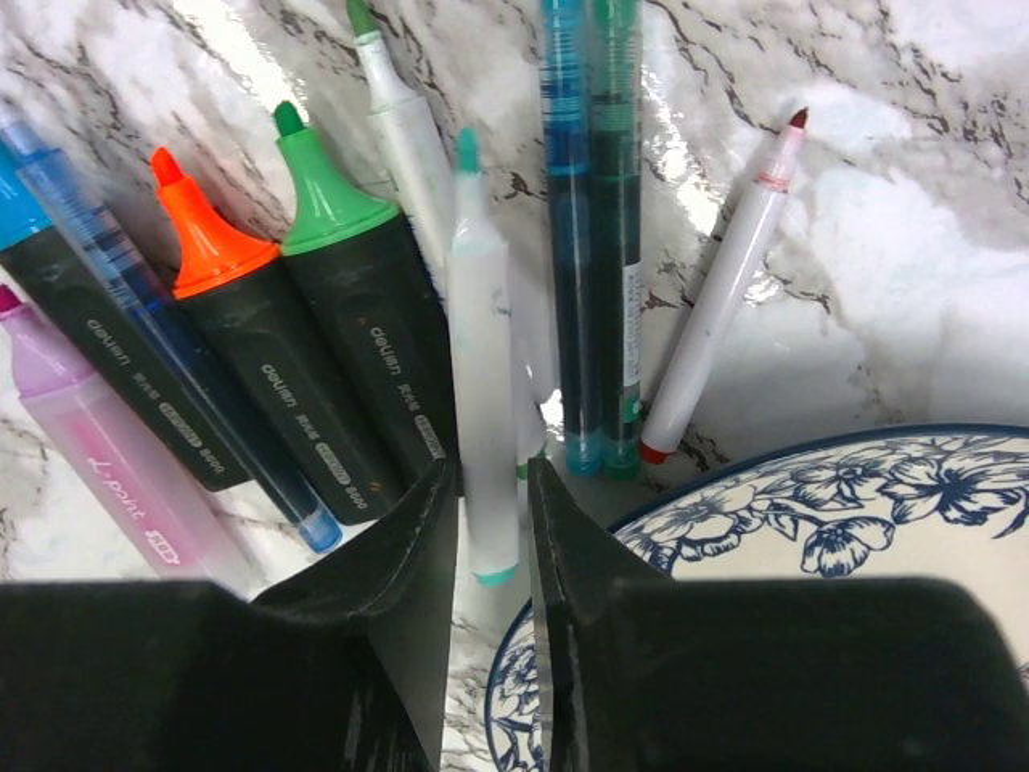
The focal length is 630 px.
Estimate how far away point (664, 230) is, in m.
0.140
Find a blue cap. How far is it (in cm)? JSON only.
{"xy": [23, 217], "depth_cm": 12.7}
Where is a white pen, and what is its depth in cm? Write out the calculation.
Pixel: (756, 221)
Endpoints: (647, 460), (805, 109)
Span in the image = √((805 - 647)² + (460 - 109)²) = 385 px
True span ≈ 8.5 cm
Depth = focal length · true span / span in the image = 630 · 8.5 / 385 = 13.9 cm
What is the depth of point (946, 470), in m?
0.153
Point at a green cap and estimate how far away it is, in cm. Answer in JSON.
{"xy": [338, 213], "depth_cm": 12.6}
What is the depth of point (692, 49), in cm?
12.2
